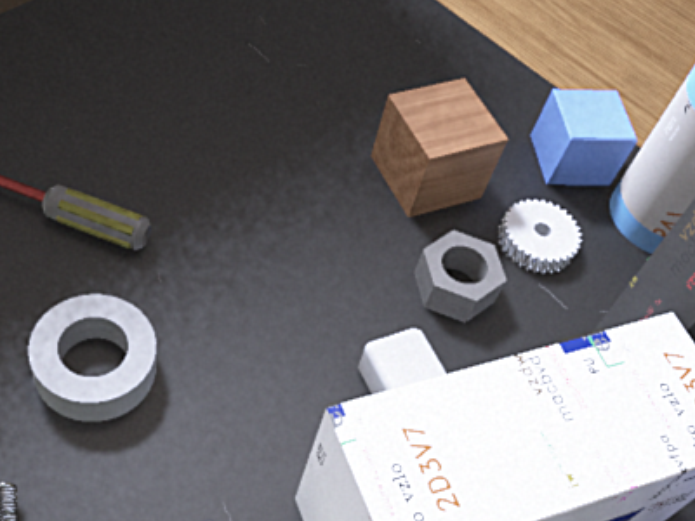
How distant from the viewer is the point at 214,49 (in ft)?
1.831

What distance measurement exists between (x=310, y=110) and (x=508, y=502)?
0.295 metres

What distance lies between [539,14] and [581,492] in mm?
1746

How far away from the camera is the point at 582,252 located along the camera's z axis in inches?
20.11

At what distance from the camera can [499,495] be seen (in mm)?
316

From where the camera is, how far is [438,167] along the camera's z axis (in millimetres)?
477

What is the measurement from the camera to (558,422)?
0.338 m

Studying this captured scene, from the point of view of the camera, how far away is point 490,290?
1.501 ft

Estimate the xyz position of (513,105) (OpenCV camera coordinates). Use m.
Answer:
(0.102, -0.096, 0.573)

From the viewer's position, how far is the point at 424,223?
504mm

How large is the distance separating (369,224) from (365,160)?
0.155ft

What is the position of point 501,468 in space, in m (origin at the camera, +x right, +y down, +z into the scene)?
(0.054, 0.074, 0.323)

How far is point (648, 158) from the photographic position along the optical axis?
0.494 metres

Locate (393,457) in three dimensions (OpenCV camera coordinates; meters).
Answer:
(0.016, 0.070, 0.317)

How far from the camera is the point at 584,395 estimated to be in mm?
347
